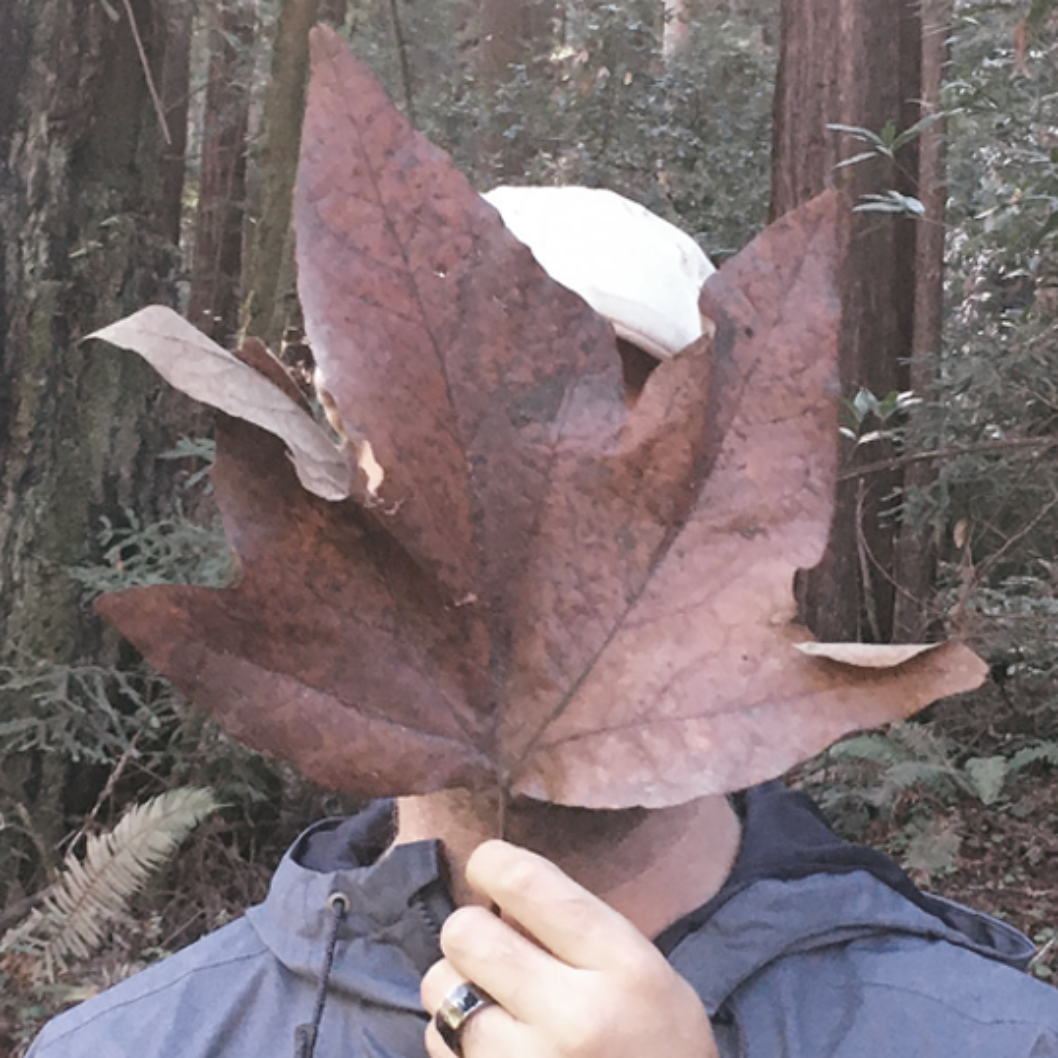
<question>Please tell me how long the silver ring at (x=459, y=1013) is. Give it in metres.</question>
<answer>0.021 metres.</answer>
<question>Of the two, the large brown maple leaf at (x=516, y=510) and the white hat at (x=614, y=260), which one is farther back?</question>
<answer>The white hat.</answer>
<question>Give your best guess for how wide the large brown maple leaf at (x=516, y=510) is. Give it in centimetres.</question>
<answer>27.7 centimetres.</answer>
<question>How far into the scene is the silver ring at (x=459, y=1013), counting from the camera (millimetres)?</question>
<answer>560 millimetres.</answer>
